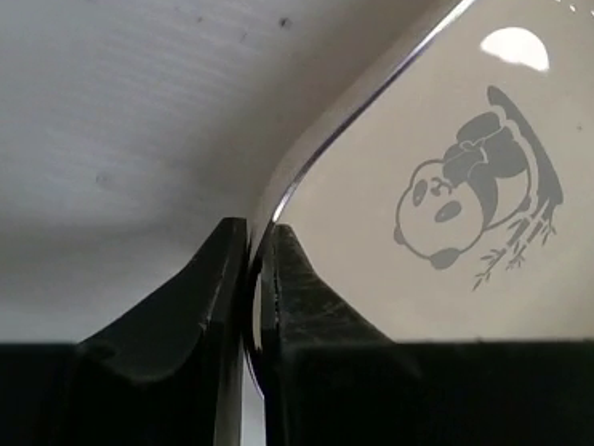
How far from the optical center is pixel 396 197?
169 mm

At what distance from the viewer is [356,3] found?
148 millimetres

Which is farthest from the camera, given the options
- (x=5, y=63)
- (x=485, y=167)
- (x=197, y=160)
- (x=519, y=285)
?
(x=519, y=285)

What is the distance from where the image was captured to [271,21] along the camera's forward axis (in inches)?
5.63

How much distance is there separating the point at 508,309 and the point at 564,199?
0.038 metres

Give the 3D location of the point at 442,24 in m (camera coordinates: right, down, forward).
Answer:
(0.037, -0.050, 0.155)

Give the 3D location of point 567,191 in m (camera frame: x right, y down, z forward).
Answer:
(0.080, -0.010, 0.187)

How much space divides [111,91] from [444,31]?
0.273 feet

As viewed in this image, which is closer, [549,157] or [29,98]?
[29,98]

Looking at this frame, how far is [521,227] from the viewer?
0.186 metres

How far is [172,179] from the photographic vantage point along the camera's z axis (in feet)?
0.492

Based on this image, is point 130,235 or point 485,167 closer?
point 130,235

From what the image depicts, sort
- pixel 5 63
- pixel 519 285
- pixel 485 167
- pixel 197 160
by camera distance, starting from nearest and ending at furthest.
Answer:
pixel 5 63 < pixel 197 160 < pixel 485 167 < pixel 519 285

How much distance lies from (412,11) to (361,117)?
29 mm

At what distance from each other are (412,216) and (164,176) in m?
0.068

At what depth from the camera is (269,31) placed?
144mm

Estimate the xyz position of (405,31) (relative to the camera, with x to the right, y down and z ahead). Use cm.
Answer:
(2.7, -4.8, 15.5)

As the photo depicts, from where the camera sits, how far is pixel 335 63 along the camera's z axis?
5.99 inches

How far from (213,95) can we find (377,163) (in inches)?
1.83

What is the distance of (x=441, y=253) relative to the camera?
180mm

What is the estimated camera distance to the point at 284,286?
10.1cm

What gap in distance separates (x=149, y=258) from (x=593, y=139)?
0.130 metres

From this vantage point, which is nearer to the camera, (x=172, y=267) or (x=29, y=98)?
(x=29, y=98)
